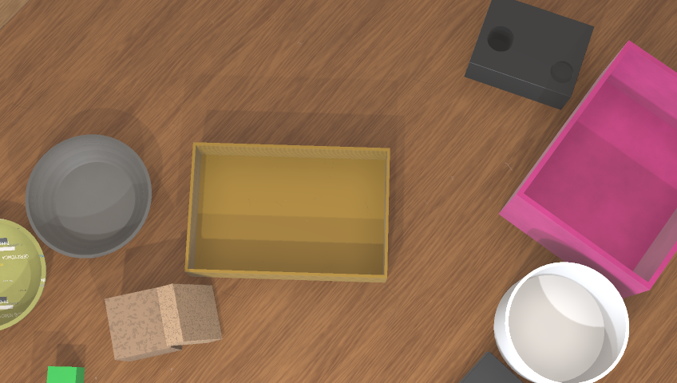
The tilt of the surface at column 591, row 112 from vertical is 90 deg.
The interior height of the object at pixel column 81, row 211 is 3.0 centimetres.
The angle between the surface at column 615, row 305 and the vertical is 1 deg.
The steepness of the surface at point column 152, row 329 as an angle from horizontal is 0 deg.
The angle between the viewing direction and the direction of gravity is 12 deg.
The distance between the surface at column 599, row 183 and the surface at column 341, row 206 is 30.6 centimetres.
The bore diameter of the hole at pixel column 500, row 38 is 3.2 centimetres.
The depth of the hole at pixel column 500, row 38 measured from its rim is 4.1 centimetres.
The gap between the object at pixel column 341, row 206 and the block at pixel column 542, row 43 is 13.8 centimetres.
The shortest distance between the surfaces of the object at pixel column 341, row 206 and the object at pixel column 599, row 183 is 13.2 centimetres.
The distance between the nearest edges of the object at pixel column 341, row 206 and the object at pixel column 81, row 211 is 4.5 centimetres.
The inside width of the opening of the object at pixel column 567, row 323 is 12.4 centimetres.
